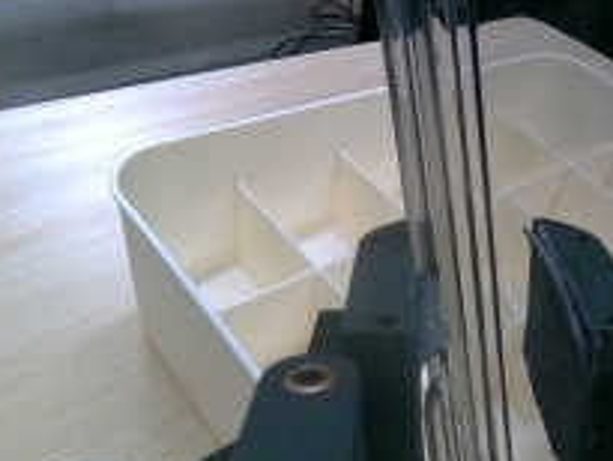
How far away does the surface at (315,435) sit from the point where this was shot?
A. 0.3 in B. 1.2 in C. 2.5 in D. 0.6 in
C.
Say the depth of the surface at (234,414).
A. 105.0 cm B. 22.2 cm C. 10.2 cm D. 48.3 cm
B.
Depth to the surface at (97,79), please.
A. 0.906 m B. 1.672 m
B.
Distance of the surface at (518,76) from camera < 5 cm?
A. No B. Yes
A.
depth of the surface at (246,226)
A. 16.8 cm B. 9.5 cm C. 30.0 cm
C.
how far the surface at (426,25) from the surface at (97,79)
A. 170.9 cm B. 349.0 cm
A.
